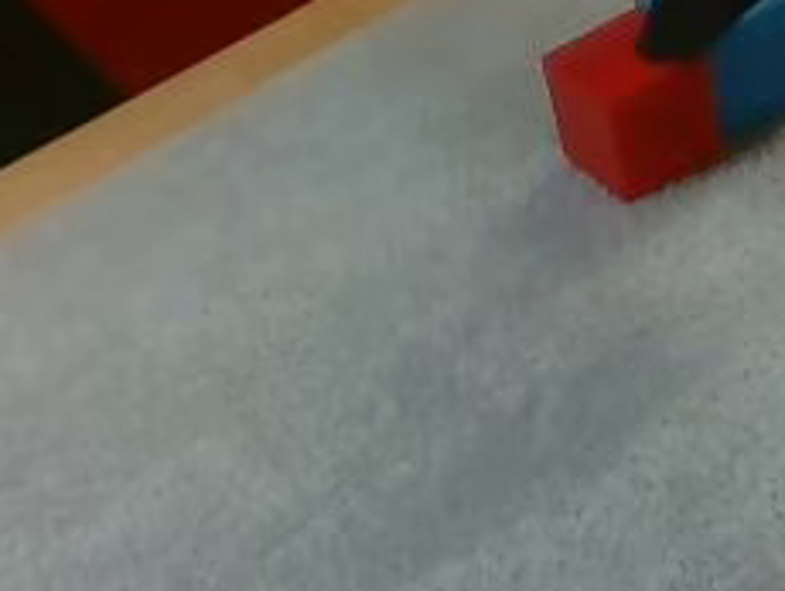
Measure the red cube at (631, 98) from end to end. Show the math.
Real size ≈ 5.3 cm
Edge pixels: (602, 28), (666, 182)
Size in the image = √((666 − 602)² + (182 − 28)²) = 167 px
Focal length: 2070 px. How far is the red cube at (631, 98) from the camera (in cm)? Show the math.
Depth = focal length × real size / size in the image = 2070 × 5.3 / 167 = 65.7 cm
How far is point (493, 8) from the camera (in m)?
0.766
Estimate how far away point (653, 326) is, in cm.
62.4
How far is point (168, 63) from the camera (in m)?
1.118
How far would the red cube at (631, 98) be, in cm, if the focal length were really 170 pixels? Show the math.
Depth = focal length × real size / size in the image = 170 × 5.3 / 167 = 5.4 cm
